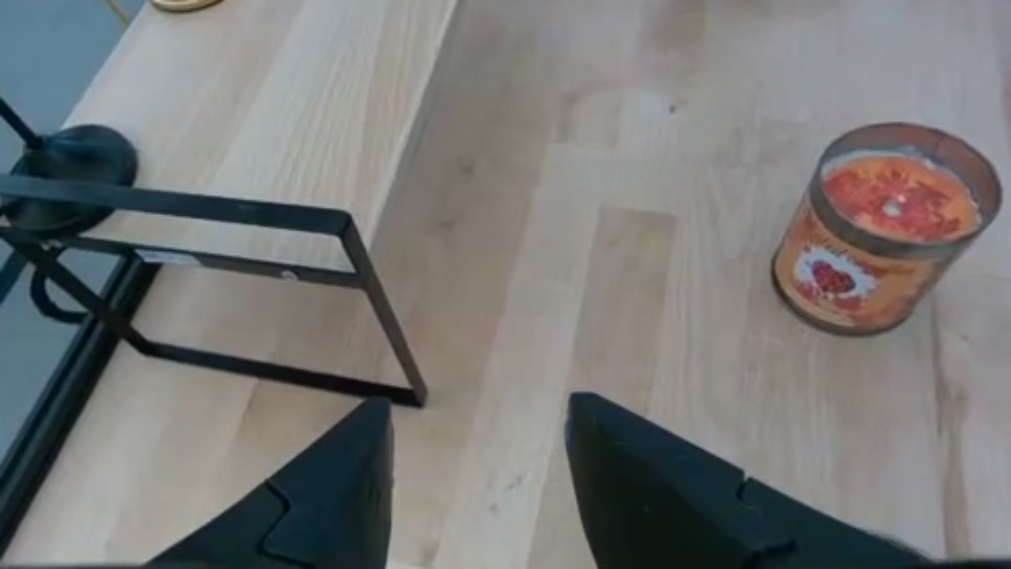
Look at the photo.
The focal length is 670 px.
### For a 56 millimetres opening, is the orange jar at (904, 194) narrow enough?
no

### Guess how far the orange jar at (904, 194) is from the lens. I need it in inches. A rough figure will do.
13 inches

